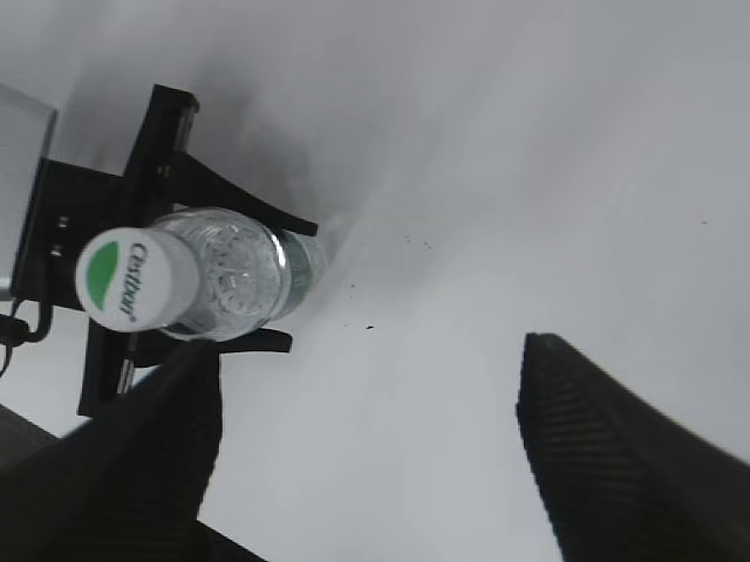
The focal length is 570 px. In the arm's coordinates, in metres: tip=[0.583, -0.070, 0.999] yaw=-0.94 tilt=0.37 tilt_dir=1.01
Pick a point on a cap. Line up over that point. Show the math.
Cap: pixel (133, 279)
Going straight down, the gripper lands at: (418, 272)
Error right in the picture ≈ -0.075 m
Error up in the picture ≈ 0.016 m
Picture right, in the arm's axes = (cos(yaw), sin(yaw)) = (cos(-0.94), sin(-0.94)) = (0.590, -0.808)
Picture up, in the arm's axes = (-sin(yaw), cos(yaw)) = (0.808, 0.590)
Move = error right × picture right + error up × picture up = -0.075 × (0.590, -0.808) + 0.016 × (0.808, 0.590) = (-0.031, 0.070) m
Target = tip + move = (0.583, -0.070) + (-0.031, 0.070) = (0.552, 0.000) m
Length of the move = √((-0.031)² + 0.070²) = 0.077 m
Lined up already (within 0.02 m)? 0.077 ≥ 0.02, so no
